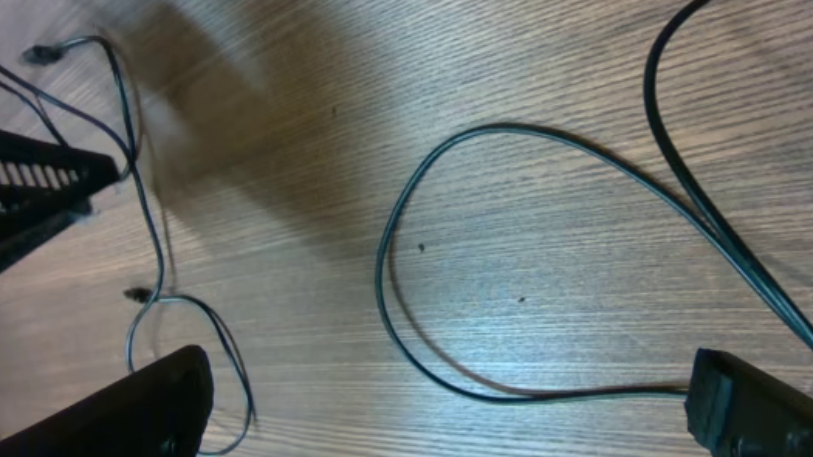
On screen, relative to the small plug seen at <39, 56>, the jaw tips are lower.
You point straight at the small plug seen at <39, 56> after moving 29 cm left and 1 cm up.
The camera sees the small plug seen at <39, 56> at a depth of 34 cm.
